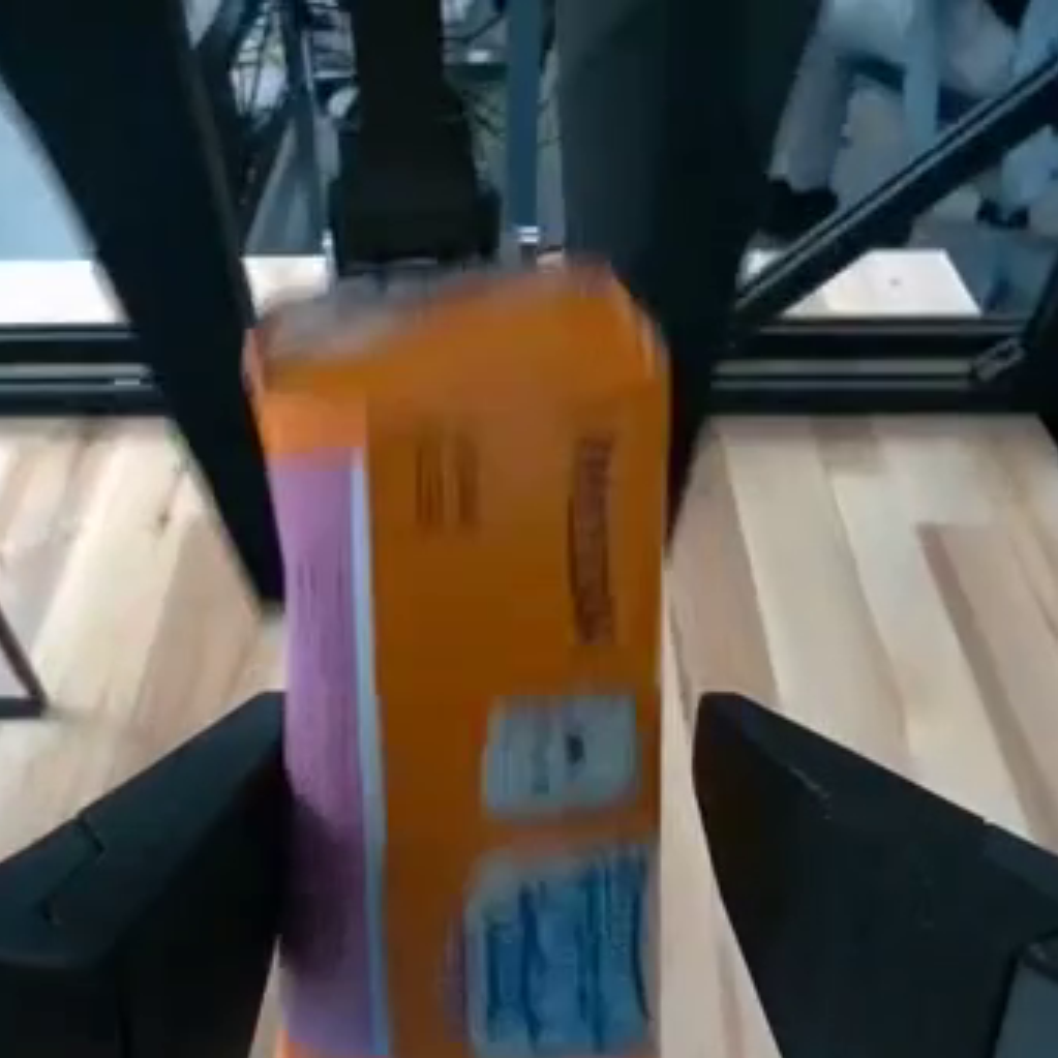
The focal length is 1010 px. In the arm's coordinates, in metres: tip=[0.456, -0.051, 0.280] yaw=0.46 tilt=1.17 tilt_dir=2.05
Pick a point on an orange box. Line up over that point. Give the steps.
Orange box: at (463, 392)
Where the gripper would land: (512, 741)
Offset right in the image ≈ -0.004 m
Offset up in the image ≈ 0.001 m
Image right, in the arm's axes = (cos(yaw), sin(yaw)) = (cos(0.46), sin(0.46)) = (0.896, 0.444)
Image up, in the arm's axes = (-sin(yaw), cos(yaw)) = (-0.444, 0.896)
Move = offset right * image right + offset up * image up = -0.004 * (0.896, 0.444) + 0.001 * (-0.444, 0.896) = (-0.004, -0.001) m
Target = tip + move = (0.456, -0.051) + (-0.004, -0.001) = (0.452, -0.052) m
Distance to move = sqrt((-0.004)^2 + (-0.001)^2) = 0.004 m
Lined up already (within 0.02 m)? 0.004 < 0.02, so yes
